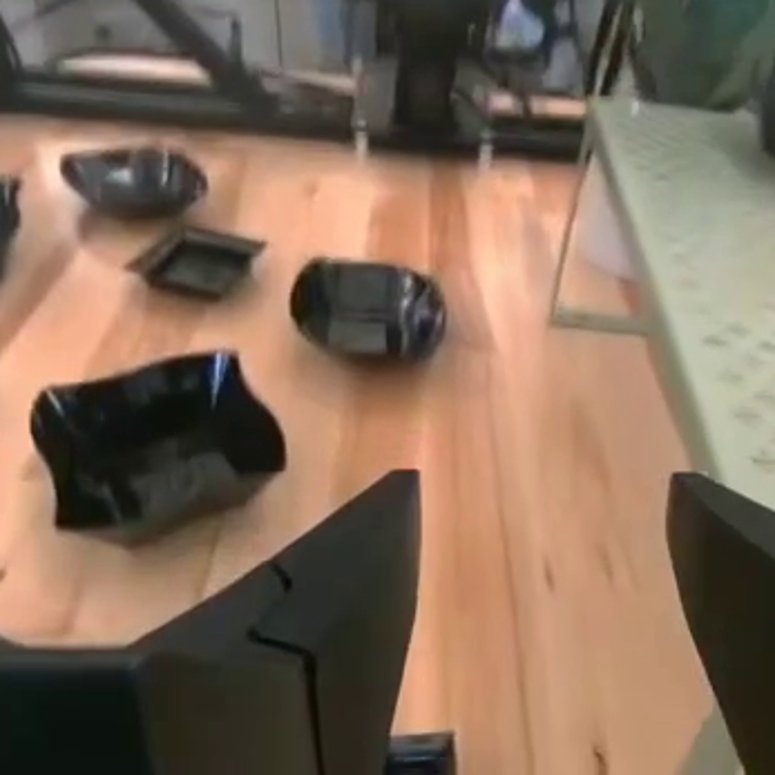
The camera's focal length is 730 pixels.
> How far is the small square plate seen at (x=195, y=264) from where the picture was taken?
approximately 45.1 centimeters
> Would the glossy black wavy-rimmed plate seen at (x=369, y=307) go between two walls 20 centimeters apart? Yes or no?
yes
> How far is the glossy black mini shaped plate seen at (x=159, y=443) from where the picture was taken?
approximately 32.2 centimeters
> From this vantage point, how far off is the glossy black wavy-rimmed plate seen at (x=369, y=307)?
approximately 40.7 centimeters
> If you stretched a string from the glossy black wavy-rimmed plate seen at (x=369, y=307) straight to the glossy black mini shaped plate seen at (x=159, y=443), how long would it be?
approximately 13.6 centimeters
